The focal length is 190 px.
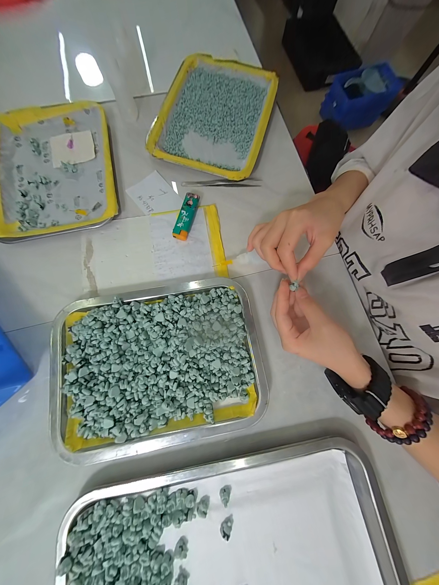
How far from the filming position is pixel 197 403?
227mm

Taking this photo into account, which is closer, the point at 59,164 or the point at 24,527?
the point at 24,527

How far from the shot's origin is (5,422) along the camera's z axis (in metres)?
0.24

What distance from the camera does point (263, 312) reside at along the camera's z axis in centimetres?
28.2

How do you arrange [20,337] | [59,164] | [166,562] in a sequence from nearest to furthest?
[166,562] < [20,337] < [59,164]

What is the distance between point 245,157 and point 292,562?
21.96 inches

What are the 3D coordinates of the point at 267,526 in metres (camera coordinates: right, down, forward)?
(0.054, 0.265, 0.211)

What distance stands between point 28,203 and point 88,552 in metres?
0.47

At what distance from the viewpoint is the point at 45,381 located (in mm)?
248

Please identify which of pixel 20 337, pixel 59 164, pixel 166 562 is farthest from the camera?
pixel 59 164

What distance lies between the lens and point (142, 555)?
0.20m

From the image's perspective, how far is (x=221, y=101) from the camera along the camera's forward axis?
355 mm

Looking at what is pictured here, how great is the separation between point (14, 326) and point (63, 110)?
1.285 ft

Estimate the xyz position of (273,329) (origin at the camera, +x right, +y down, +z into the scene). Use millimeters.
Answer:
(80, 55, 278)

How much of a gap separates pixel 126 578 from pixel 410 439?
329 mm

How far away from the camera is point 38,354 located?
25.7 centimetres

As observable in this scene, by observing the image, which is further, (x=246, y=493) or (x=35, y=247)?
(x=35, y=247)

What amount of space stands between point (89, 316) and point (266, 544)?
0.34 metres

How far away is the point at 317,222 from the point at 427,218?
0.11 meters

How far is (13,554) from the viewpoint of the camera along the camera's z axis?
0.21 meters

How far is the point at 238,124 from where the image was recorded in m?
0.35

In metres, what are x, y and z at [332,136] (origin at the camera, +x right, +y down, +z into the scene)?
(0.403, -0.555, 0.663)

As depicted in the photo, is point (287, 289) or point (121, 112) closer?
point (287, 289)
